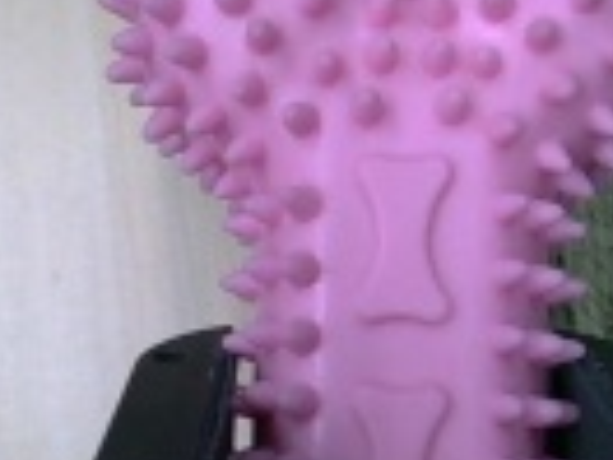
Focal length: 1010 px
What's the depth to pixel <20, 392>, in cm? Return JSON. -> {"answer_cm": 27.5}
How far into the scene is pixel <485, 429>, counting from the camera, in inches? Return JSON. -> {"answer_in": 2.9}
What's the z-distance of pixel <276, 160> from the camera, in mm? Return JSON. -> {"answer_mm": 78}
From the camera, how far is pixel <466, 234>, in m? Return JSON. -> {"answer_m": 0.075}
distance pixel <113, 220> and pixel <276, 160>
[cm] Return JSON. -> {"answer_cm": 21.3}
